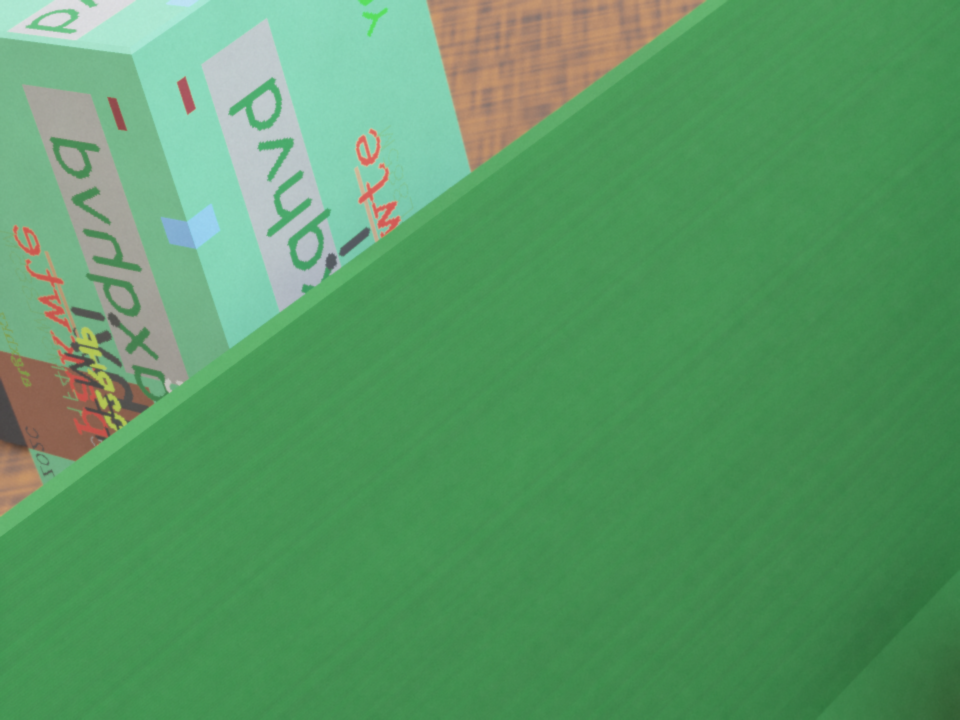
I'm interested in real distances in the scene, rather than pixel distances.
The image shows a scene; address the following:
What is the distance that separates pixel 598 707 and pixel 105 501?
13.9 cm

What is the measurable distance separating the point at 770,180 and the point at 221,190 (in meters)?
0.125

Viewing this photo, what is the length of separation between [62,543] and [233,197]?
0.071 metres

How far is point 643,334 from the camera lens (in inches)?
18.19

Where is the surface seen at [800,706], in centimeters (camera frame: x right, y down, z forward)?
(7.0, 7.5, 53.1)

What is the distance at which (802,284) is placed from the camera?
497mm

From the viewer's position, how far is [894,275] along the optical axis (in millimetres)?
521

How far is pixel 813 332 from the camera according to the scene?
503 mm

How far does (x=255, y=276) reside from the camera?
0.416 m

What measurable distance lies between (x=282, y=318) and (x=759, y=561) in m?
0.151

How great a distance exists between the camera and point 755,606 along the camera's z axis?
0.510m

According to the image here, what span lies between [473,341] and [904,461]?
5.90 inches

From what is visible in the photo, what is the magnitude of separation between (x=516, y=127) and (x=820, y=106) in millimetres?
338

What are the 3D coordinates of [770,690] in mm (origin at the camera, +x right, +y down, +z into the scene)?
(62, 70, 521)

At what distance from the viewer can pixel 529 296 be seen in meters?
0.435

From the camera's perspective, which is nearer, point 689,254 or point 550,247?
point 550,247

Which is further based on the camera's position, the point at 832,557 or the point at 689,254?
the point at 832,557

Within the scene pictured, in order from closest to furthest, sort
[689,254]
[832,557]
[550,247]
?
[550,247] → [689,254] → [832,557]

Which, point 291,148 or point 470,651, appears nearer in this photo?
point 291,148

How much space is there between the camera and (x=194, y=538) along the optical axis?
38.8 cm

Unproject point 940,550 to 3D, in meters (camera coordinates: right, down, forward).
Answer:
(0.105, 0.044, 0.560)

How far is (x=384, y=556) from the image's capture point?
1.385ft

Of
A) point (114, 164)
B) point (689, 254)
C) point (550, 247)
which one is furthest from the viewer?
point (689, 254)
